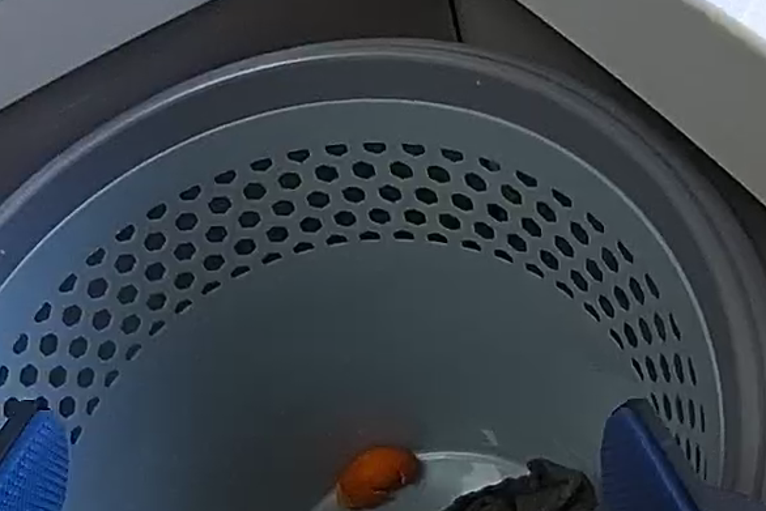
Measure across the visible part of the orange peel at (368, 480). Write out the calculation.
True size ~ 5.0 cm
Edges: (336, 503), (410, 451)
Size in pixels = sqrt((410 - 336)**2 + (503 - 451)**2) = 90 px
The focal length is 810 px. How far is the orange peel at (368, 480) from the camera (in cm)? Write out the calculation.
Distance = focal length * true size / size in pixels = 810 * 5.0 / 90 = 45.0 cm
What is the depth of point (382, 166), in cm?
29.3
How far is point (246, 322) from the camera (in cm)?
35.0
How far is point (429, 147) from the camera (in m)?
0.276
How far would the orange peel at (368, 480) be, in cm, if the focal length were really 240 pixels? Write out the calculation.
Distance = focal length * true size / size in pixels = 240 * 5.0 / 90 = 13.3 cm
